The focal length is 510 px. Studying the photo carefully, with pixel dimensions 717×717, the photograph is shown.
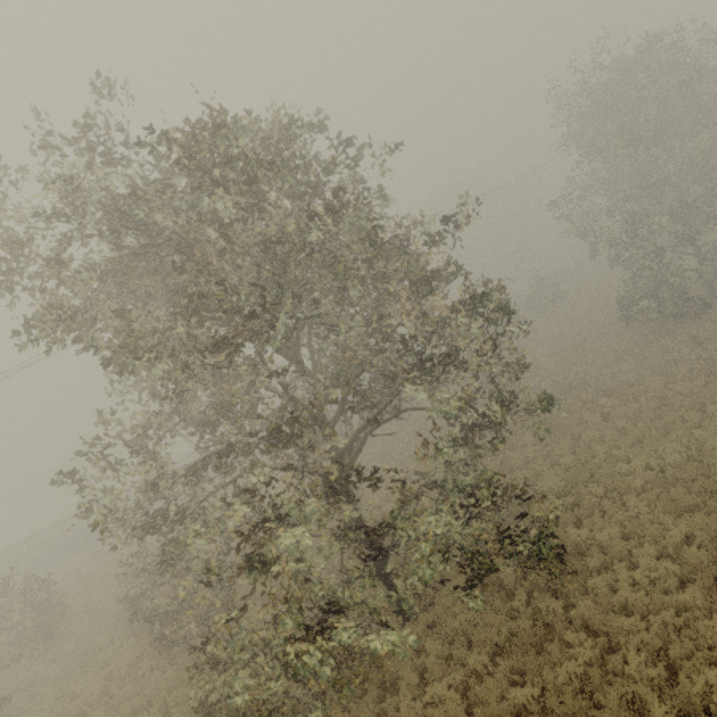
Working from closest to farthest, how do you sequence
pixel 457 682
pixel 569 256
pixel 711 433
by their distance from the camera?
pixel 457 682
pixel 711 433
pixel 569 256

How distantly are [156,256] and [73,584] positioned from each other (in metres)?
24.1

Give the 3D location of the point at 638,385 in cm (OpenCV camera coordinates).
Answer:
(1232, 111, 2210)

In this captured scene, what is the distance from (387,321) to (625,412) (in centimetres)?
1310

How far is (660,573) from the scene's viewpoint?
1214 cm

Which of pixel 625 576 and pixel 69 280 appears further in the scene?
pixel 625 576

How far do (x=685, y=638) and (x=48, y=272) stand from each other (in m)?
14.2

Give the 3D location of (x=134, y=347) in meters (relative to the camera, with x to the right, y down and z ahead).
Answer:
(-3.81, -0.23, 8.78)

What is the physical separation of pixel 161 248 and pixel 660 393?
1898 cm

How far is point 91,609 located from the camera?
2299 cm

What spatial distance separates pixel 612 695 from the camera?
9.54m

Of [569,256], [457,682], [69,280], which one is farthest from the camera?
[569,256]

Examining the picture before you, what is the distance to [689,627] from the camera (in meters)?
10.9

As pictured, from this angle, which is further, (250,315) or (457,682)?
(457,682)

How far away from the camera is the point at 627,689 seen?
9.56m

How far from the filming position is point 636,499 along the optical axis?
48.2 ft

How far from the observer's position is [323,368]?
1525 centimetres

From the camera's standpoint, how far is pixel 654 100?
76.0ft

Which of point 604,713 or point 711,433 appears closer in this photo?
point 604,713

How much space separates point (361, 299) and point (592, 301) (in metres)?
32.2

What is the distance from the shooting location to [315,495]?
10755 mm
